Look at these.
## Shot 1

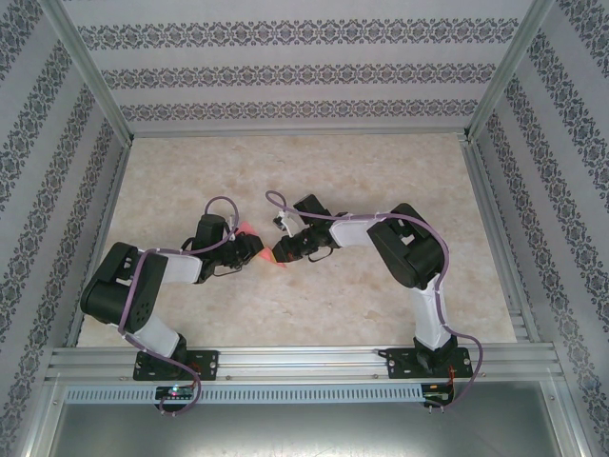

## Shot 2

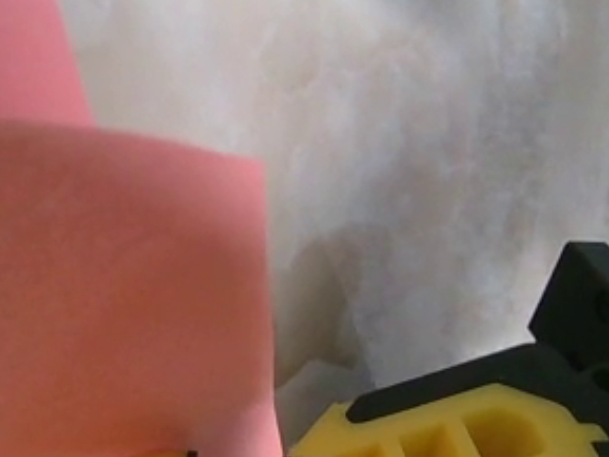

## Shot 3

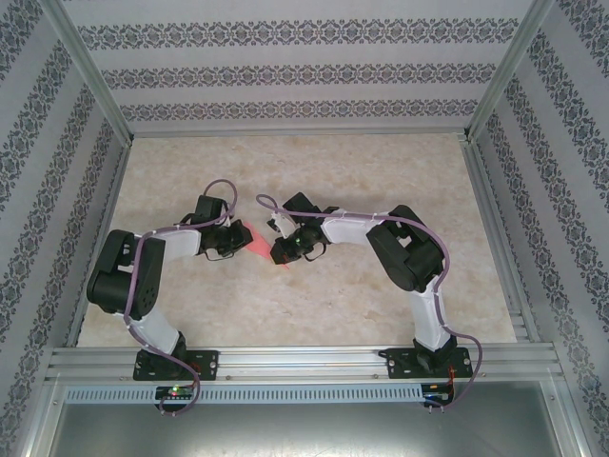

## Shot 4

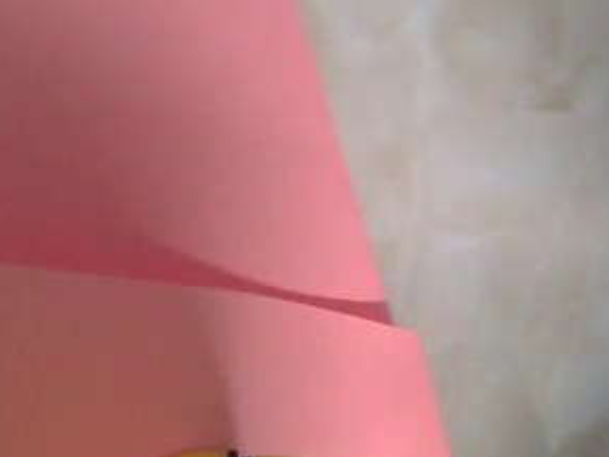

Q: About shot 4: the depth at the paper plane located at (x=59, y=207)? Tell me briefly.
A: I'd estimate 7.7 centimeters.
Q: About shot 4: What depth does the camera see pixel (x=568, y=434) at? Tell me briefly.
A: Roughly 15.9 centimeters from the viewpoint.
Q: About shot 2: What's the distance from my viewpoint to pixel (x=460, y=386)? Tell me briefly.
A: 14.3 centimeters or so.
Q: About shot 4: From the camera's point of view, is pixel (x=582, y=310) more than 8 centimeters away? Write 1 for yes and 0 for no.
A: 1
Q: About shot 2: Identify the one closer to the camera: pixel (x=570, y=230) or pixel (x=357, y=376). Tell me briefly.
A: Should be pixel (x=357, y=376).
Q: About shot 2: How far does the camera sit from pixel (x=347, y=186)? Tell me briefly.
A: It's 15.5 centimeters away.
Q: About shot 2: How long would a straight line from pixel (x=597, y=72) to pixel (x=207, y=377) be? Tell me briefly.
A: Looks like 23.1 centimeters.
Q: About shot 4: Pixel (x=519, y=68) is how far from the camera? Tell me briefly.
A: Pixel (x=519, y=68) sits about 12.6 centimeters away.
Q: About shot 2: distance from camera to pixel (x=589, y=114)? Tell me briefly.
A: It's 28.7 centimeters away.
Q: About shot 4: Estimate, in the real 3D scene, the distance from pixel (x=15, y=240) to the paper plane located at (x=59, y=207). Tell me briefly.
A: Best guess: 0.5 centimeters.
